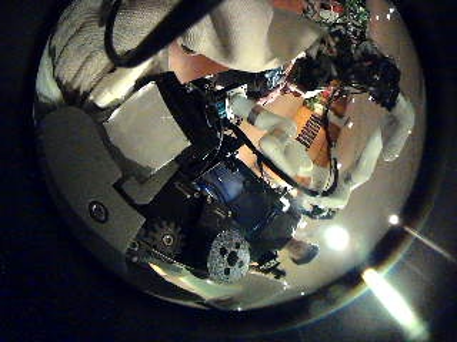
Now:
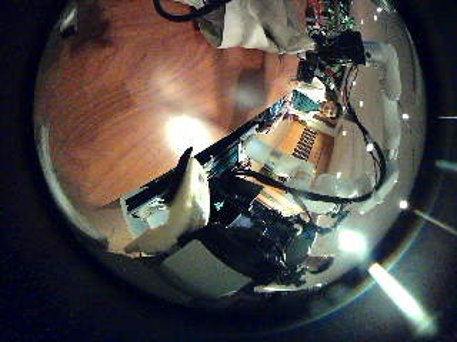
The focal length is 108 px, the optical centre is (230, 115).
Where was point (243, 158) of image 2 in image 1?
[231, 114]
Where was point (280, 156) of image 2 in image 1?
[262, 111]
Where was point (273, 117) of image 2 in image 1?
[271, 87]
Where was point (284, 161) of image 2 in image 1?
[265, 116]
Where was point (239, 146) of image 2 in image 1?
[225, 100]
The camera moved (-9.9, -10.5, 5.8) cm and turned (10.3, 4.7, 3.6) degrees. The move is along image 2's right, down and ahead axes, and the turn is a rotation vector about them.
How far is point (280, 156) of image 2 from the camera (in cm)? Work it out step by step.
In image 1: (262, 111)
Lens distortion: too large to triangulate
Depth by eye ≈ 38.5 cm
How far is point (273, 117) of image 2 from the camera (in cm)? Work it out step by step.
In image 1: (271, 87)
Lens distortion: small
With the camera's turn undone = (271, 87) rotated by (-10.3, -4.7, -3.6) degrees = (259, 105)
Shift in x = 259 - 273 = -14 px
Pixels from centre = 259 - 230 = 29 px
Depth = (focal length * move right - pixels from centre * move ahead) / shift = (108 * (-9.9) - 29 * 5.8) / (-14) = (-1069.2 - 168.2) / (-14) = -1237.4 / (-14) = 88.4 cm
